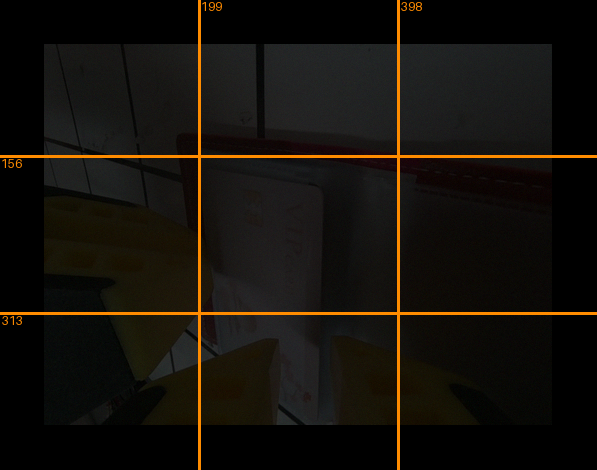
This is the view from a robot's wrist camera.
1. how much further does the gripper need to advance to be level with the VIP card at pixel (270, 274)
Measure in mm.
20 mm
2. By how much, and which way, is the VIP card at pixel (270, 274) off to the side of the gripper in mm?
left: 11 mm
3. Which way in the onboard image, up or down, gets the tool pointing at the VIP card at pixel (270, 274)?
up
